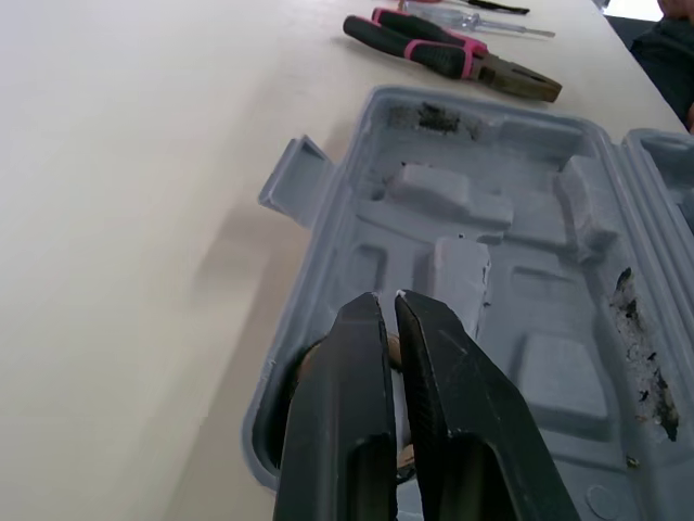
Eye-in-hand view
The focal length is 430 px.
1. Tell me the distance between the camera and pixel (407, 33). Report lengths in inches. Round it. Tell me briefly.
Around 12 in.
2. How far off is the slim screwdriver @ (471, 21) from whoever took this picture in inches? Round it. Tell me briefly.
Roughly 13 in from the viewpoint.
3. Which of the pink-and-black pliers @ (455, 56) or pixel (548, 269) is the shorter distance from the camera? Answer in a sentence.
That's pixel (548, 269).
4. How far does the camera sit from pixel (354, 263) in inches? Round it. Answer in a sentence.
The depth is 6 in.
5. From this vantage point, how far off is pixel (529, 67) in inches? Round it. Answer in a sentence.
Its depth is about 12 in.
